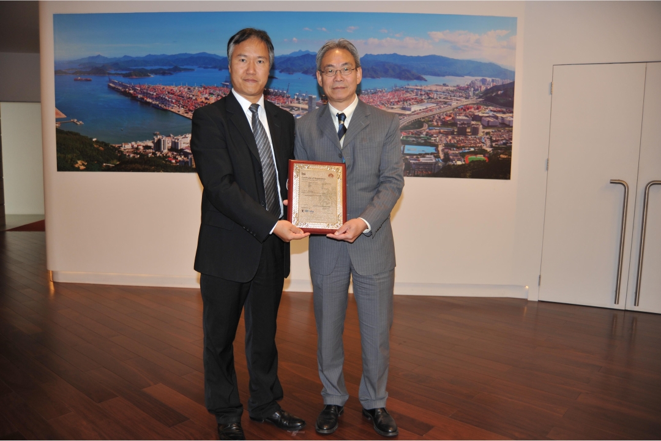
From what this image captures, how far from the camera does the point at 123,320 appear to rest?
3930 millimetres

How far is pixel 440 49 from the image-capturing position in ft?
15.3

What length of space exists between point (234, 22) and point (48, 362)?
3.40 meters

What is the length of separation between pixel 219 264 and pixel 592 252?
12.4 feet

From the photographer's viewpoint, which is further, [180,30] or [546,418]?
[180,30]

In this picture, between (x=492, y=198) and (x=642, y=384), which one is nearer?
(x=642, y=384)

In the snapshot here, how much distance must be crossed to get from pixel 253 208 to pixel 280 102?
296 cm

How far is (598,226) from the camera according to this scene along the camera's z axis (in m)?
4.48

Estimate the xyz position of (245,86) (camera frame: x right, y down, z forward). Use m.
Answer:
(-0.38, -0.60, 2.17)

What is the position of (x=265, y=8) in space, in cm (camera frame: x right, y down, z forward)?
(-63, -206, 470)

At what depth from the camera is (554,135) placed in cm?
453

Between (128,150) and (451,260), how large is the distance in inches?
136

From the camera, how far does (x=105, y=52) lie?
15.9 ft

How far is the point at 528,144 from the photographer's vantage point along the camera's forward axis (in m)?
4.61

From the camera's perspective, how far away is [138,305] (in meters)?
4.34

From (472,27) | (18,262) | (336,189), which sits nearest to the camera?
(336,189)

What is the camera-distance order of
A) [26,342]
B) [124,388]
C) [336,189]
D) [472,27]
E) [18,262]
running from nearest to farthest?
1. [336,189]
2. [124,388]
3. [26,342]
4. [472,27]
5. [18,262]

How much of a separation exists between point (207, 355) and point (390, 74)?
341 centimetres

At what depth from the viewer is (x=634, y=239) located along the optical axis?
173 inches

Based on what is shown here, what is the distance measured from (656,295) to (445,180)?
2.15 metres

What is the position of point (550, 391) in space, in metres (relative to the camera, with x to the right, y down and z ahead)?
(1.27, 0.99, 2.78)

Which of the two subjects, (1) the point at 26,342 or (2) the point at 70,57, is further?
(2) the point at 70,57

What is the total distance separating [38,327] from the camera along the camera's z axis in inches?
146
